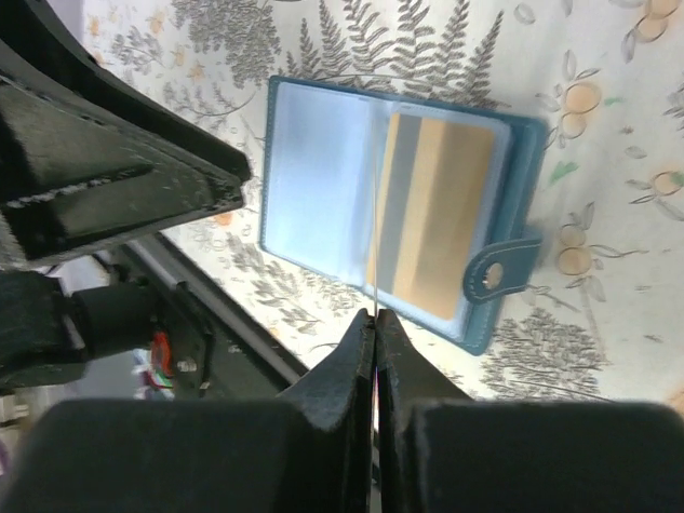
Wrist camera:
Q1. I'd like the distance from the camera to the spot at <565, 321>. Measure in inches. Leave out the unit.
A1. 7.1

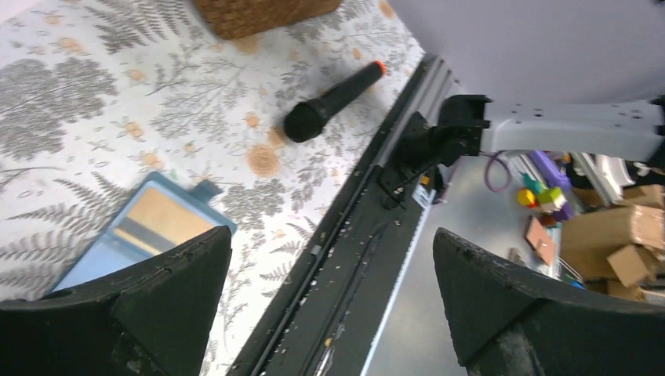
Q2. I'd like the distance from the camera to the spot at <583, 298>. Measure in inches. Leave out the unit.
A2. 2.8

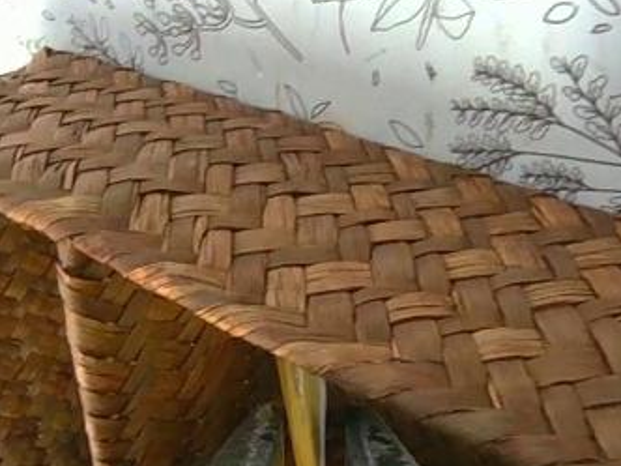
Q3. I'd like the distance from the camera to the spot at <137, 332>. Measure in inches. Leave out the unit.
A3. 7.2

